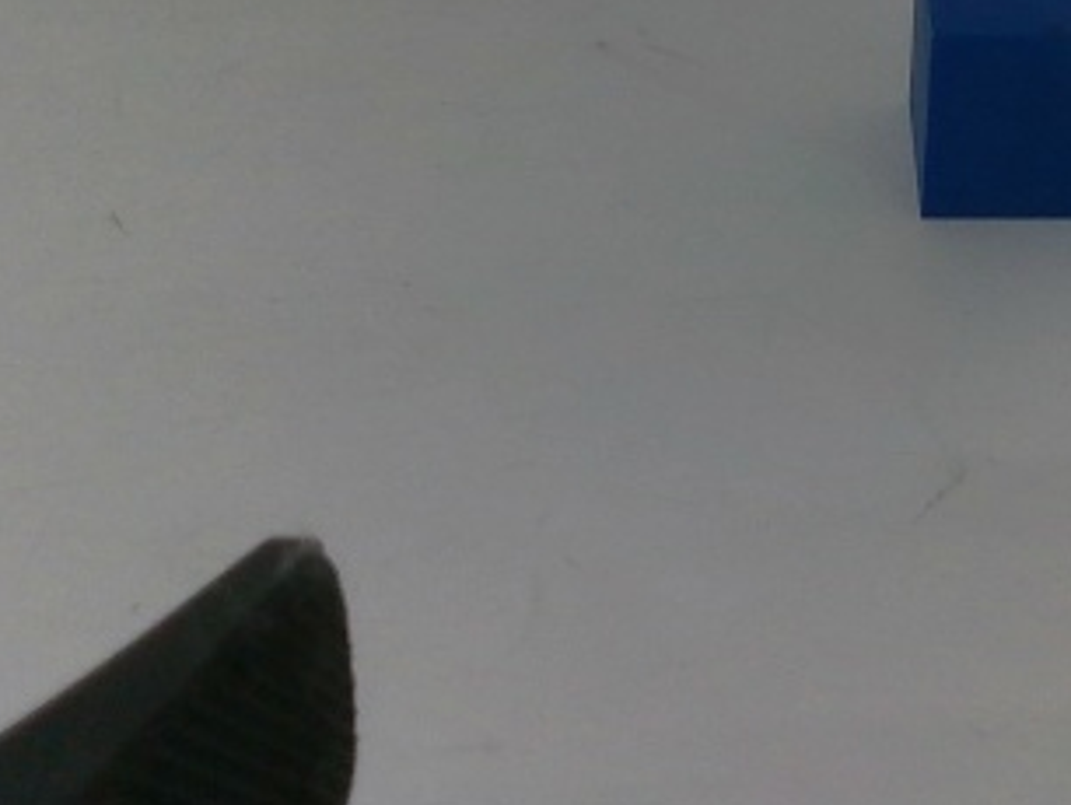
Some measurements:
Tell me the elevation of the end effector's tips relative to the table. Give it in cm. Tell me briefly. The drop is 13 centimetres.
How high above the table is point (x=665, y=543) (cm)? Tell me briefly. It's 0 centimetres up.
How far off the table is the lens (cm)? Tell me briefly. The camera is at 23 centimetres.
